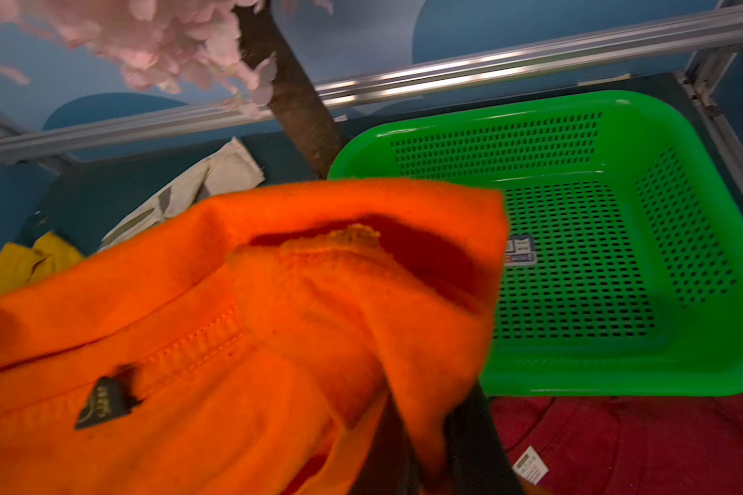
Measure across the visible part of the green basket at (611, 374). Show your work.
True size ≈ 27.1 cm
Edges: (539, 100), (580, 395)
Size in pixels = √((580 - 539)² + (395 - 100)²) = 298 px
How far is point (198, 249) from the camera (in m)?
0.108
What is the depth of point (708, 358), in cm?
24.7
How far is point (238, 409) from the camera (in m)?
0.115
